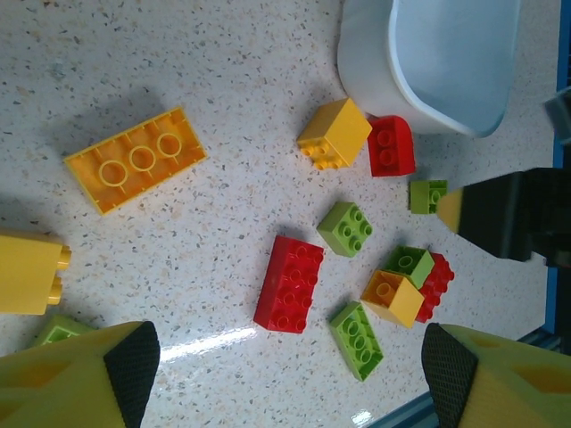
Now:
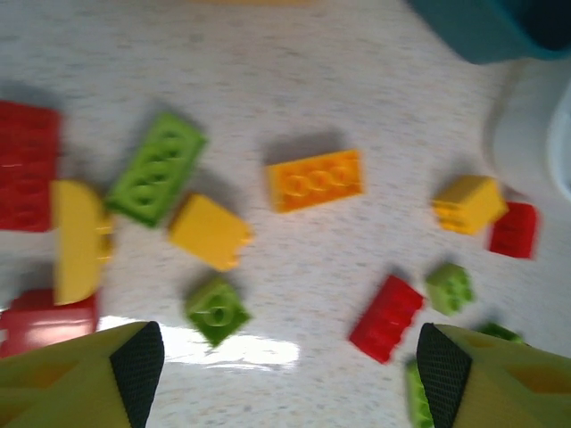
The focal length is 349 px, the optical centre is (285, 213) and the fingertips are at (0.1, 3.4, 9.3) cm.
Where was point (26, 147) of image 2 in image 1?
out of view
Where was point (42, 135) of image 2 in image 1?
out of view
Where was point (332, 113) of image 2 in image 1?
[138, 73]
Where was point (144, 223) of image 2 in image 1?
out of view
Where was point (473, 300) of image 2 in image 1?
[374, 231]
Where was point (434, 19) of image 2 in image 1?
out of view
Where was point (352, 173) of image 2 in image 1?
[187, 137]
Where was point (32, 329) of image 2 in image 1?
out of view
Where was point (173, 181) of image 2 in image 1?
out of view
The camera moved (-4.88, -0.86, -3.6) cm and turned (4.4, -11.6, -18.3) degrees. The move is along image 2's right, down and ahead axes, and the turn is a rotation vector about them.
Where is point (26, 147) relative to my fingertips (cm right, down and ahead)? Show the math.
In image 1: out of view, so can't triangulate
Depth ≈ 17.2 cm
Right of the camera ≈ -13.0 cm
Down from the camera ≈ -3.3 cm
Offset = (right, down, depth) - fingertips = (-13.0, -3.3, 17.2) - (0.1, 3.4, 9.3) = (-13.1, -6.7, 7.9) cm
If I closed now, would that point be between the fingertips? no
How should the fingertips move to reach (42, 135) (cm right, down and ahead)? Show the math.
In image 1: out of view, so can't triangulate
Depth ≈ 17.5 cm
Right of the camera ≈ -12.4 cm
Down from the camera ≈ -4.0 cm
Offset = (right, down, depth) - fingertips = (-12.4, -4.0, 17.5) - (0.1, 3.4, 9.3) = (-12.5, -7.4, 8.2) cm
If I closed now, would that point be between the fingertips? no
